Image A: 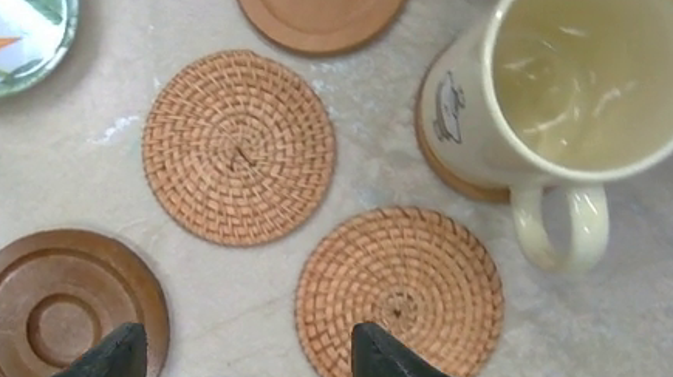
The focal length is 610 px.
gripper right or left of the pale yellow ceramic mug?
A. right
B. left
B
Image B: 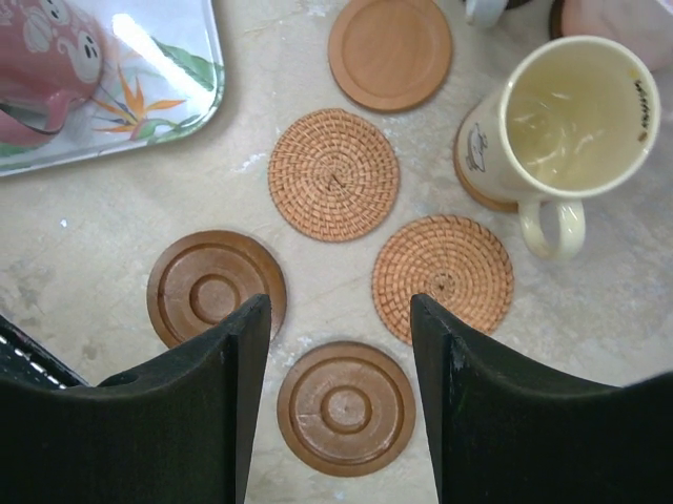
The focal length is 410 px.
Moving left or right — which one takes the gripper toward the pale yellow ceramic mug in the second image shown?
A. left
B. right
B
